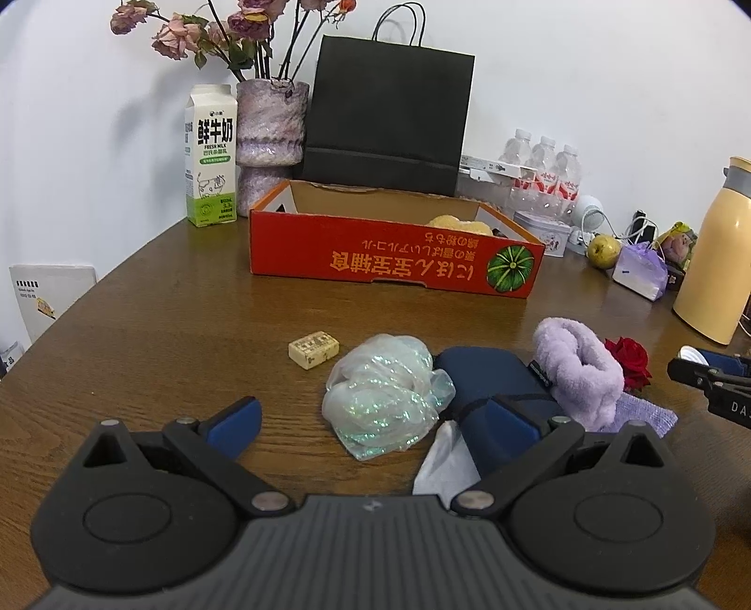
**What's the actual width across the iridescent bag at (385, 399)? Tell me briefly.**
Looks like 6.6 cm.

